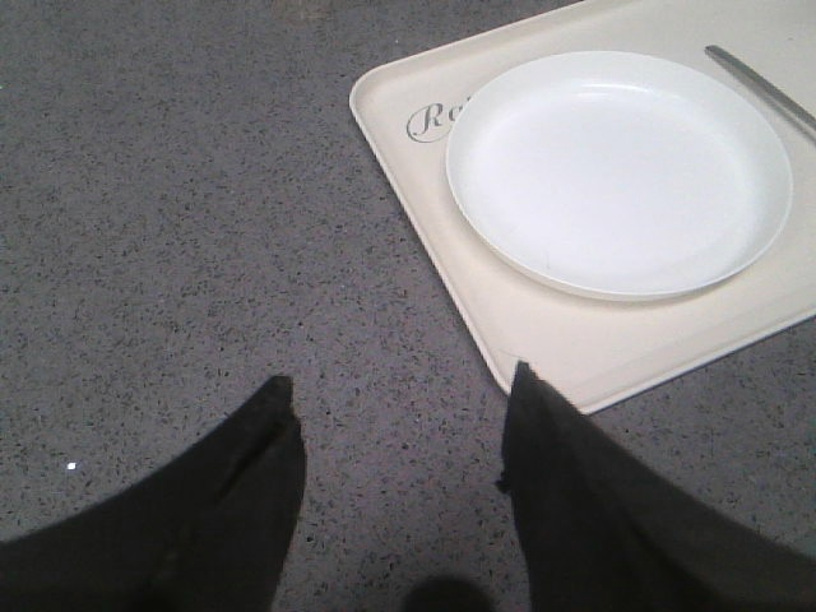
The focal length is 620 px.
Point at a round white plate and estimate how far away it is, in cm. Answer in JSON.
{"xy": [616, 172], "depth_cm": 36.3}
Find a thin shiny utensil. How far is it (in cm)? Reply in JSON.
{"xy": [735, 64], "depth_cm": 41.0}
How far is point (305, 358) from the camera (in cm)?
31.2
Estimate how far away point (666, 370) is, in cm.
29.5
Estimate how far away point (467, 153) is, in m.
0.370
